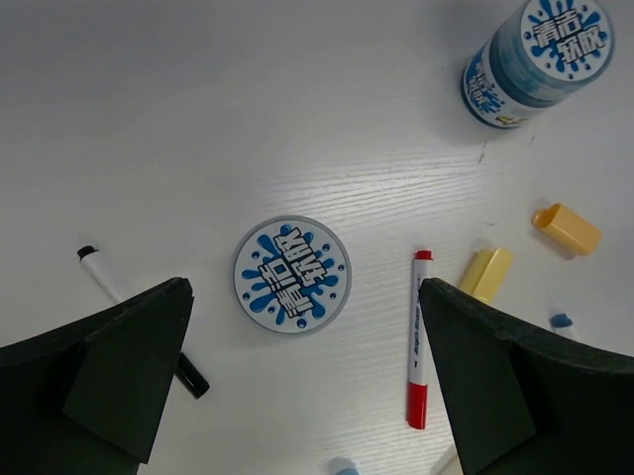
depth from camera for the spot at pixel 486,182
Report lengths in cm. 28.8 cm
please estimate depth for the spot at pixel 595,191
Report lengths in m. 0.298 m
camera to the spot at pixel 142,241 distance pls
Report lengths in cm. 25.8 cm
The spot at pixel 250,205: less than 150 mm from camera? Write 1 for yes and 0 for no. 0
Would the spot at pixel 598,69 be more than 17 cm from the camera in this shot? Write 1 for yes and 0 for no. 1
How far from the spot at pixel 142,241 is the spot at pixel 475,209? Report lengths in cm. 23.7 cm
